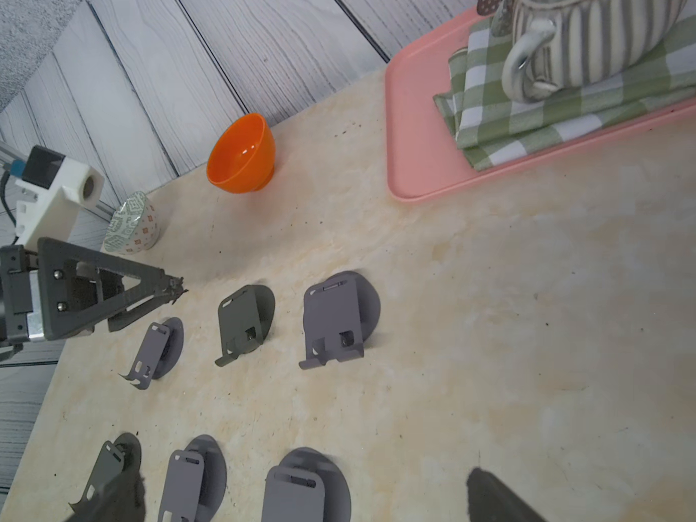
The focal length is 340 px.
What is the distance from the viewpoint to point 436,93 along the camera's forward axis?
0.396 meters

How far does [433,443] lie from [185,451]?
25.2 centimetres

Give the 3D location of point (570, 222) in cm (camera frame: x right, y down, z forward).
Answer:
(16.3, -2.5, 27.9)

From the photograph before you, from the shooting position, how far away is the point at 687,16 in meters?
0.264

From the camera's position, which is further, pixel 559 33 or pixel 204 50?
pixel 204 50

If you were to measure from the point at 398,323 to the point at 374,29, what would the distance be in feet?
1.169

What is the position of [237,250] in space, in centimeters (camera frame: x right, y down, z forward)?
(-15.6, -1.2, 45.6)

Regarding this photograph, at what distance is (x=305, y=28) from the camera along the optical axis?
0.466 metres

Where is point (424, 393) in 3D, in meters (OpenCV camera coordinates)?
(0.058, 0.098, 0.269)

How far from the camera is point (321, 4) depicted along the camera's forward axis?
1.448 feet

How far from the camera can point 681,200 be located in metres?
0.255

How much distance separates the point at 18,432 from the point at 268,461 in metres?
0.625

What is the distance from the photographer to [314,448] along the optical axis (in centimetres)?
28.8

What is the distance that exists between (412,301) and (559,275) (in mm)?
107

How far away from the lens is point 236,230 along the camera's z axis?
0.477 metres

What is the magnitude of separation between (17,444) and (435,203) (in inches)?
32.69

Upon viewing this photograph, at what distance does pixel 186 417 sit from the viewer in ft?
1.220

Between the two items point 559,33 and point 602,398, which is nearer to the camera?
point 602,398

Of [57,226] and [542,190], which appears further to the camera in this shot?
[542,190]

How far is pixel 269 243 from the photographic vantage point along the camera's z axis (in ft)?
1.417

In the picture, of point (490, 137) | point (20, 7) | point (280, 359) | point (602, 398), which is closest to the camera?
point (602, 398)

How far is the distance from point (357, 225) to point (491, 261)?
0.455 ft

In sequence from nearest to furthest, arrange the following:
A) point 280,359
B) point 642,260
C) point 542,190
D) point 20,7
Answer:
point 642,260 < point 542,190 < point 280,359 < point 20,7
